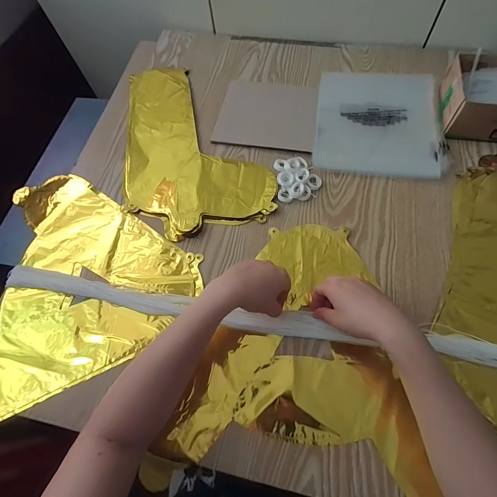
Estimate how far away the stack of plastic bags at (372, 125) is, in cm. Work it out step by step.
Edge pixels: (313, 146), (447, 147)
Real size ≈ 23.9 cm
Apparent size = √((447 − 313)² + (147 − 146)²) = 134 px
Focal length ≈ 290 px
Distance = focal length × real size ÷ apparent size = 290 × 23.9 ÷ 134 = 51.7 cm
